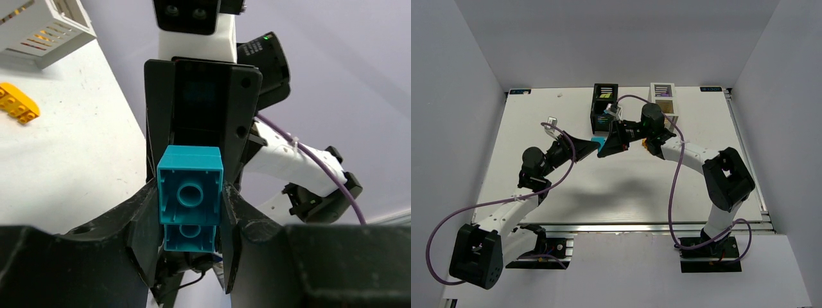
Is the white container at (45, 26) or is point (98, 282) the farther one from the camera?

The white container at (45, 26)

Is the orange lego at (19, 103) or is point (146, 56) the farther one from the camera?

Point (146, 56)

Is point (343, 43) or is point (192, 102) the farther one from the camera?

Point (343, 43)

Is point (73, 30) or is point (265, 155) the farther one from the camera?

Point (73, 30)

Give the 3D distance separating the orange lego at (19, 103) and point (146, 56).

Roughly 19.3 inches

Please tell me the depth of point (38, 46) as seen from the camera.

Roughly 16.4 inches

